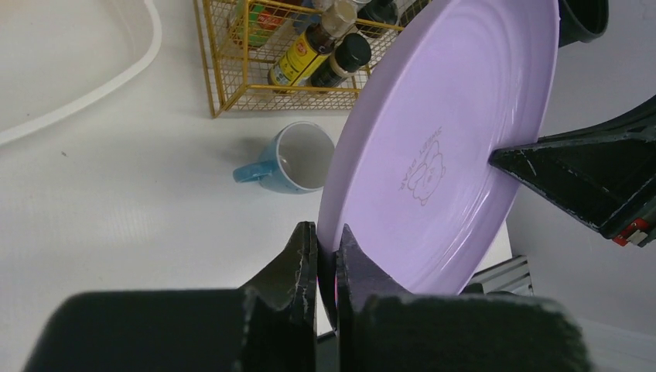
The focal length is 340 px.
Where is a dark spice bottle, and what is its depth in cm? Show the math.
Location: (351, 56)
Edge pixels: (323, 87), (365, 39)
Span in the image = sqrt((365 - 323)^2 + (87 - 39)^2) = 64 px
Physical span: about 8.1 cm
Depth = focal length * physical span / span in the image = 340 * 8.1 / 64 = 43.0 cm
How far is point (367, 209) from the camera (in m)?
0.156
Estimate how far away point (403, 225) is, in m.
0.189
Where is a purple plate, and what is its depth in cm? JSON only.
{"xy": [452, 104], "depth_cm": 17.3}
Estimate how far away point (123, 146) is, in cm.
37.4
